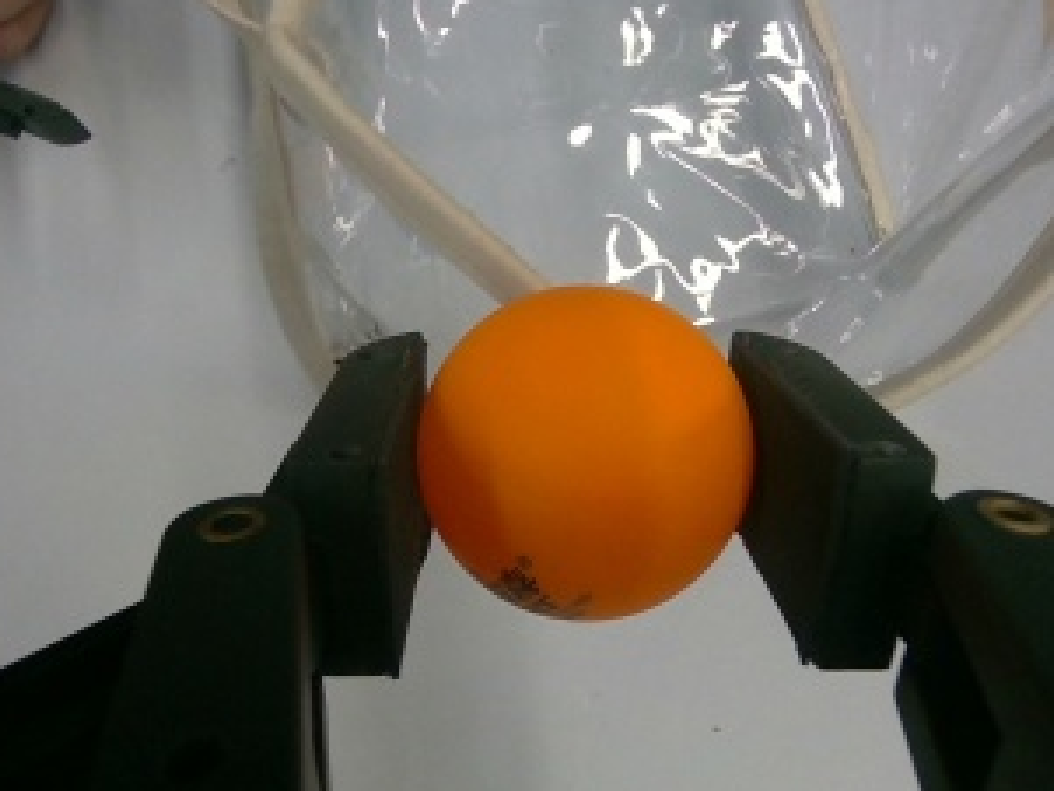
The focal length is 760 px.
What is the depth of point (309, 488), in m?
0.076
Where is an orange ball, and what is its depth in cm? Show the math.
Position in the image: (583, 439)
Opposite edges: (584, 288), (584, 617)
Size in pixels = 617 - 288 = 329 px
True size ≈ 4.1 cm
Depth = focal length * true size / size in pixels = 760 * 4.1 / 329 = 9.5 cm
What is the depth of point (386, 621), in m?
0.080
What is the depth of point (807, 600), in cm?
8.3
